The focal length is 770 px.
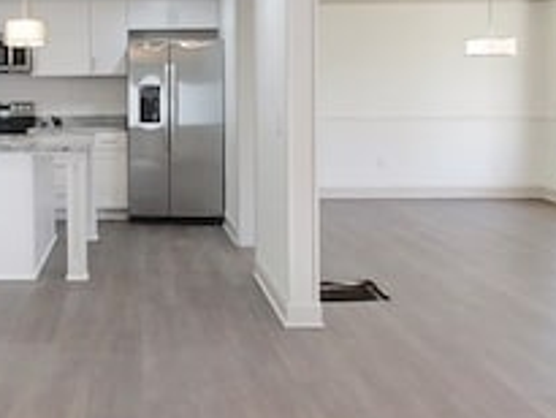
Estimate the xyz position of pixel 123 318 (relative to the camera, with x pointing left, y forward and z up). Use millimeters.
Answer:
(922, 4554, -641)

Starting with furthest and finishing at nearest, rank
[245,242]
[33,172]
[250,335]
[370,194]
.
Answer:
1. [370,194]
2. [245,242]
3. [33,172]
4. [250,335]

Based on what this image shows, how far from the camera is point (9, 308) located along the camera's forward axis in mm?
4635

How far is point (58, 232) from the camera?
270 inches

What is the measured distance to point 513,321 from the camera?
497 centimetres

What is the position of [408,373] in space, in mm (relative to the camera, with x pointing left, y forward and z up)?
(-562, 4036, -754)

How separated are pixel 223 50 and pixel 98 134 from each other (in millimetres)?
1534

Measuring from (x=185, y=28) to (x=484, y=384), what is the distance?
495cm

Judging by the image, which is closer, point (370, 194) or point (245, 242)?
point (245, 242)

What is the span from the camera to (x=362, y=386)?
3.82 meters

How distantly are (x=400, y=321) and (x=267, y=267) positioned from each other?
90 centimetres

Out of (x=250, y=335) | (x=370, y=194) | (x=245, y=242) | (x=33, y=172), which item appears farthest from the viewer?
(x=370, y=194)

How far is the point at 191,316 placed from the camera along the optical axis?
468cm

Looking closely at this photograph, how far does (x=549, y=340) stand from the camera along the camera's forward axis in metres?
4.65

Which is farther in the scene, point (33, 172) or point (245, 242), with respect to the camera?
point (245, 242)

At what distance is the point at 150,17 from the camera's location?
7.71 m

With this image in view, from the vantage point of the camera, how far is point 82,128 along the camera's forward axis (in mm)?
7681

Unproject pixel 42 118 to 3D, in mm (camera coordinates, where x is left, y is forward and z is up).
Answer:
(2556, 8028, 970)

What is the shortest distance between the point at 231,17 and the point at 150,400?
160 inches

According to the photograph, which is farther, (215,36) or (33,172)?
(215,36)

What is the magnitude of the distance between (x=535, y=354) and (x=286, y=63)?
1929 millimetres

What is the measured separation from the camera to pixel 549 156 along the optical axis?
31.7 ft

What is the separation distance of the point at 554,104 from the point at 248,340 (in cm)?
635
